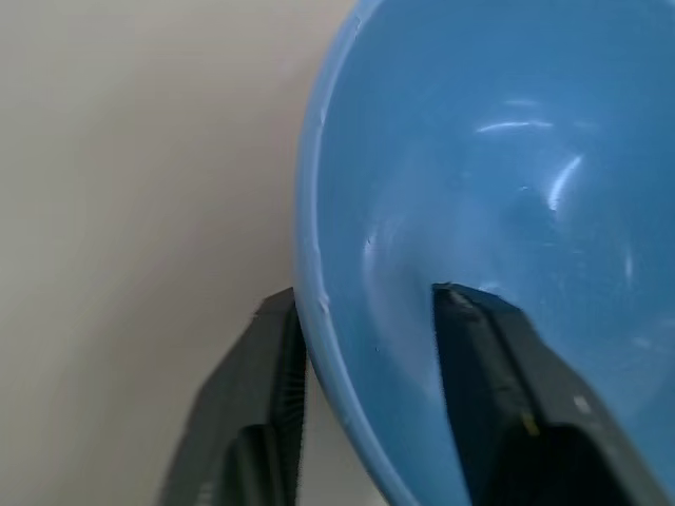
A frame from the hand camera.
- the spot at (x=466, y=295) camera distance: 8.4 centimetres
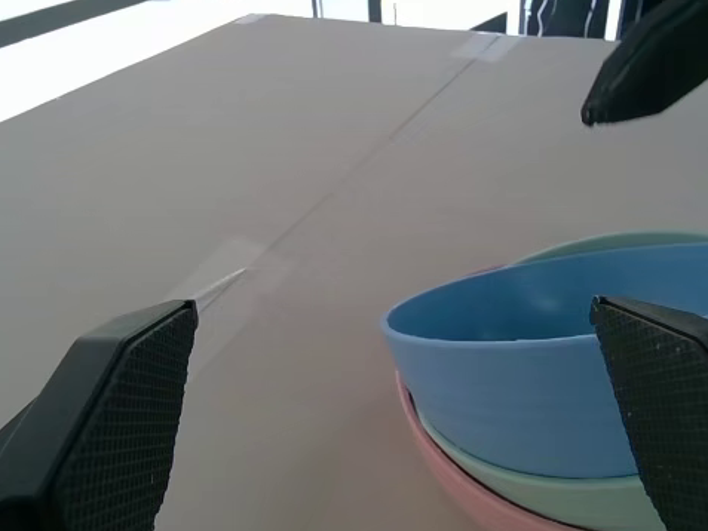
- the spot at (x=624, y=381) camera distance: 9.4 centimetres
